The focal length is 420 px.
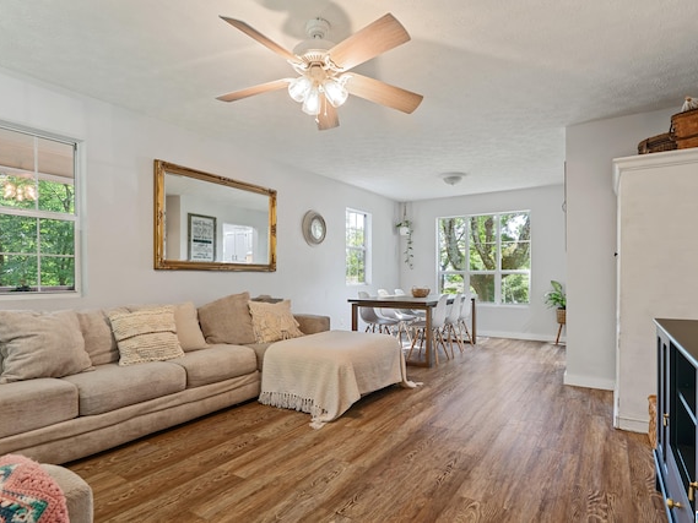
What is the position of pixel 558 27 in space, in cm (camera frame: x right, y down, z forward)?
(119, -133, 244)

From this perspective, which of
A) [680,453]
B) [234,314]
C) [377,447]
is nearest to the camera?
[680,453]

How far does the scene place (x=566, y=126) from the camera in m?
4.07

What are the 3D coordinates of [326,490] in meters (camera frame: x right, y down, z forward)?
(-0.11, 1.16, 2.13)

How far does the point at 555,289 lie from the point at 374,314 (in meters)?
2.99

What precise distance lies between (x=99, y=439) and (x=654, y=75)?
439cm

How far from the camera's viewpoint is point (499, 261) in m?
7.43

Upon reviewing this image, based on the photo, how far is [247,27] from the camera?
1.88m

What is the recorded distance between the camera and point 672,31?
2491mm

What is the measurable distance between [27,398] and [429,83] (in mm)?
3220

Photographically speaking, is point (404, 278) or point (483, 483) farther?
point (404, 278)

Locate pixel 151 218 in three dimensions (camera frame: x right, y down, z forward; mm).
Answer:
(-1809, -392, 3794)

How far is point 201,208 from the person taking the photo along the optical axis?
14.1 feet

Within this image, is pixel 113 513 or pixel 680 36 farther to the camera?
pixel 680 36

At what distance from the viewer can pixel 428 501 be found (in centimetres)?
204

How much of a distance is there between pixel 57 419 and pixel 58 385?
0.62 ft

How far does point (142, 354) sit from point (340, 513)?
1918 millimetres

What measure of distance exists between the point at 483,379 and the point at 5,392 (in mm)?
3936

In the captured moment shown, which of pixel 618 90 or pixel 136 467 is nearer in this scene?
pixel 136 467

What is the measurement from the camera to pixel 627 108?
3.67 m

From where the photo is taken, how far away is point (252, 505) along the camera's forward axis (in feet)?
6.50

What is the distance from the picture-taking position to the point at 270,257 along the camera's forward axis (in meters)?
5.07

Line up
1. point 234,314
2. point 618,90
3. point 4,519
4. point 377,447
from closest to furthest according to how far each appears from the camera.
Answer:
point 4,519, point 377,447, point 618,90, point 234,314
